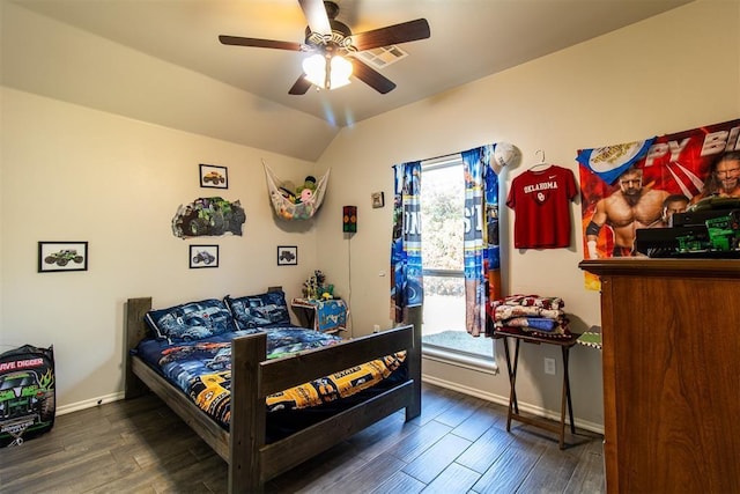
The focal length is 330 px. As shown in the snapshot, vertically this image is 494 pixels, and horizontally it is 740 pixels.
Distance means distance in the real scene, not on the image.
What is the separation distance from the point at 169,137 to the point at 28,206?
126 cm

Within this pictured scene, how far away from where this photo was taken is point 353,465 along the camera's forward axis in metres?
1.99

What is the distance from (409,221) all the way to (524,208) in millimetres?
1107

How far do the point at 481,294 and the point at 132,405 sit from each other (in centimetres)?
318

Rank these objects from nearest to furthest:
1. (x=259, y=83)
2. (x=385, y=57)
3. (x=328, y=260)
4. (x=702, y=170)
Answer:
(x=702, y=170) < (x=385, y=57) < (x=259, y=83) < (x=328, y=260)

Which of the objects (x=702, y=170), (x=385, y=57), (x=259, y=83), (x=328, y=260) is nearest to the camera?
(x=702, y=170)

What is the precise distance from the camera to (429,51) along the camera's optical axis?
255cm

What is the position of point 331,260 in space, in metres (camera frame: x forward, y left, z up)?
(4.34, 0.52, -0.19)

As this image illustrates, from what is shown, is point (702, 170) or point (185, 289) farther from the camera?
point (185, 289)

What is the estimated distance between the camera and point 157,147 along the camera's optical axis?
126 inches

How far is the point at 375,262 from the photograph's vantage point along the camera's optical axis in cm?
382

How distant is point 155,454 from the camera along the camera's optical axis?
212 centimetres

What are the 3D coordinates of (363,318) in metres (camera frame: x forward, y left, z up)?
(3.95, 0.08, -0.87)

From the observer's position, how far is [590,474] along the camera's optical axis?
1.90 m

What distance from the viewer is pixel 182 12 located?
213cm

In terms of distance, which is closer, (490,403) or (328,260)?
(490,403)

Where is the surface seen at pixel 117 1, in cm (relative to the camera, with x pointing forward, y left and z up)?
(204, 159, 154)

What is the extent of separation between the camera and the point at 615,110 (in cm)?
232

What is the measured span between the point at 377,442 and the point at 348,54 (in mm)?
2648

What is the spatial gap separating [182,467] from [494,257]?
8.73ft

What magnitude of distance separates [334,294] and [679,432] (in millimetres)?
3720

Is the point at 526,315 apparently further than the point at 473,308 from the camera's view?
No

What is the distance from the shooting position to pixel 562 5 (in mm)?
2078
